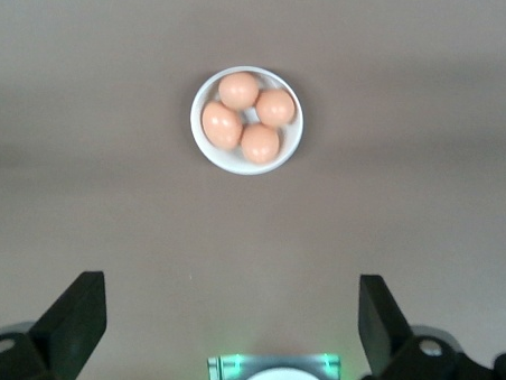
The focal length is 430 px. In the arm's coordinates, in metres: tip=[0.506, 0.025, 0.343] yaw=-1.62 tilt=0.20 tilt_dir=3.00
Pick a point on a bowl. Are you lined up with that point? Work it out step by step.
Bowl: pixel (231, 160)
Going straight down, the gripper lands at: (256, 93)
Error right in the picture ≈ -0.029 m
Error up in the picture ≈ -0.079 m
Picture right, in the arm's axes = (cos(yaw), sin(yaw)) = (cos(-1.62), sin(-1.62)) = (-0.049, -0.999)
Picture up, in the arm's axes = (-sin(yaw), cos(yaw)) = (0.999, -0.049)
Move = error right × picture right + error up × picture up = -0.029 × (-0.049, -0.999) + (-0.079) × (0.999, -0.049) = (-0.077, 0.033) m
Target = tip + move = (0.506, 0.025) + (-0.077, 0.033) = (0.429, 0.058) m
Length of the move = √((-0.077)² + 0.033²) = 0.084 m
Lined up (within 0.02 m)? 0.084 ≥ 0.02, so no
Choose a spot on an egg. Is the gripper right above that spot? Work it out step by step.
Egg: pixel (221, 121)
Going straight down, the gripper lands at: (256, 93)
Error right in the picture ≈ -0.038 m
Error up in the picture ≈ -0.031 m
Picture right, in the arm's axes = (cos(yaw), sin(yaw)) = (cos(-1.62), sin(-1.62)) = (-0.049, -0.999)
Picture up, in the arm's axes = (-sin(yaw), cos(yaw)) = (0.999, -0.049)
Move = error right × picture right + error up × picture up = -0.038 × (-0.049, -0.999) + (-0.031) × (0.999, -0.049) = (-0.029, 0.039) m
Target = tip + move = (0.506, 0.025) + (-0.029, 0.039) = (0.477, 0.064) m
Length of the move = √((-0.029)² + 0.039²) = 0.049 m
Lined up (within 0.02 m)? 0.049 ≥ 0.02, so no
